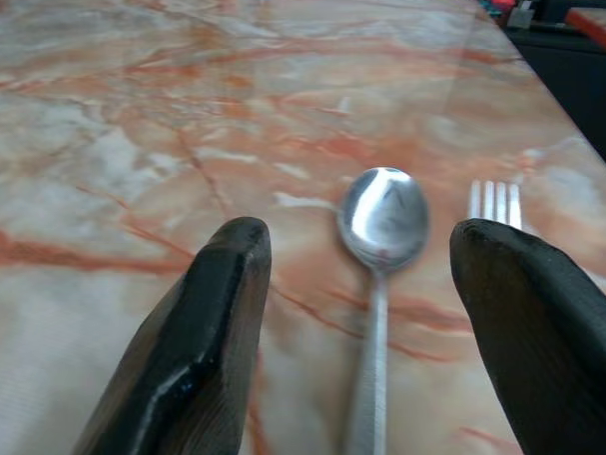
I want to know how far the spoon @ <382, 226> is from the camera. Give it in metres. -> about 0.168 m
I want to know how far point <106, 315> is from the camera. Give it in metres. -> about 0.136 m
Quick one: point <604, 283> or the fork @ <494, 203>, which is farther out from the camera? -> the fork @ <494, 203>
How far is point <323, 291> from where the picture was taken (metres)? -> about 0.151 m
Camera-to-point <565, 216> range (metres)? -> about 0.199 m
